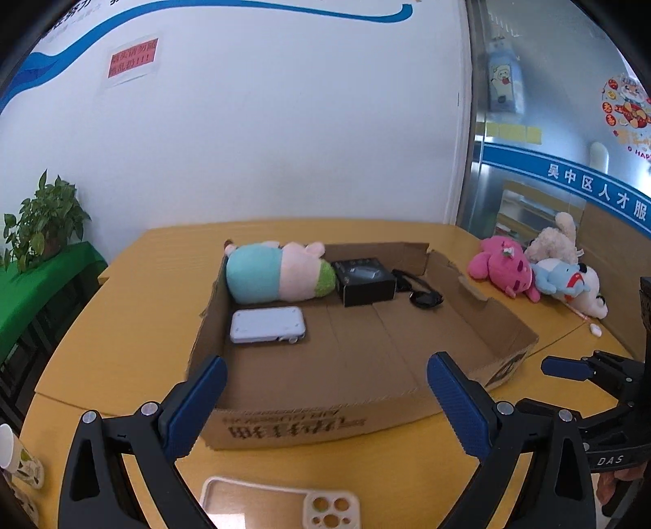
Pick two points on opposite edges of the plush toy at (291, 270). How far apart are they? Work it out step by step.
True size: about 17.8 cm
Edge pixels: (226, 274), (332, 269)
Size in pixels = sqrt((332 - 226)^2 + (274 - 269)^2) = 106 px
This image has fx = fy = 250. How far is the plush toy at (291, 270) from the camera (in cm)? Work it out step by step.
Depth = focal length * true size / size in pixels = 250 * 17.8 / 106 = 42.0 cm
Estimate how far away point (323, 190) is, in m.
0.910
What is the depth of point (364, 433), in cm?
23.6
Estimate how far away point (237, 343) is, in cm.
34.3
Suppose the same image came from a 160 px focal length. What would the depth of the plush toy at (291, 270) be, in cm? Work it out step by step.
Depth = focal length * true size / size in pixels = 160 * 17.8 / 106 = 26.9 cm
